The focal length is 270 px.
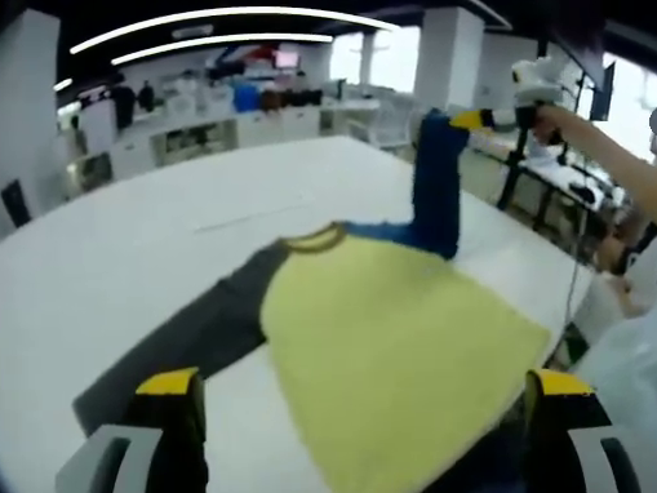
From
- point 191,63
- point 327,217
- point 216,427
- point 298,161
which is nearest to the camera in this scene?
point 216,427

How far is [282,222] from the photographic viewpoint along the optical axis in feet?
1.88

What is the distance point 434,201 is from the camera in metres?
0.43

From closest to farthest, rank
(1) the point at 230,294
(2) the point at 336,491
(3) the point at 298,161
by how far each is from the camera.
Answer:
(2) the point at 336,491, (1) the point at 230,294, (3) the point at 298,161

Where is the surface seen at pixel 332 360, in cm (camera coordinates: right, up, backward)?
(0.2, -13.5, -30.7)

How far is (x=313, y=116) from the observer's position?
2.39 meters

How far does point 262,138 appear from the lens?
2.28 metres

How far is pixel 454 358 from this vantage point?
0.30 meters

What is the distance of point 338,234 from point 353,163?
0.47 meters

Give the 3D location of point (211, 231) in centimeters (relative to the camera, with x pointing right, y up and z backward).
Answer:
(-24.9, 3.3, -54.3)

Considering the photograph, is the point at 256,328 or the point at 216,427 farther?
the point at 256,328

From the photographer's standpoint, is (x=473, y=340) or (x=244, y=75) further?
(x=244, y=75)

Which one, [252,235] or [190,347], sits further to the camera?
[252,235]

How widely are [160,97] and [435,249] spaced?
6728 mm

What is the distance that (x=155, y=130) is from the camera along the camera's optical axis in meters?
1.81

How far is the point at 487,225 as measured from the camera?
0.59 meters

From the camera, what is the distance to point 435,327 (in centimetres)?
34.6

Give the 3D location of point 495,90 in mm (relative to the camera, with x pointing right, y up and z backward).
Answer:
(2778, 2785, -3557)

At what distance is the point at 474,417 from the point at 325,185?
650 millimetres

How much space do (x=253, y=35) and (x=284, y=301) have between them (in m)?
6.67

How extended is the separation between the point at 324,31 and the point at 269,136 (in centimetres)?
506.7

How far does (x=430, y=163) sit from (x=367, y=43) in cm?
673.5

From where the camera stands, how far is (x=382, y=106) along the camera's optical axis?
213.8 centimetres
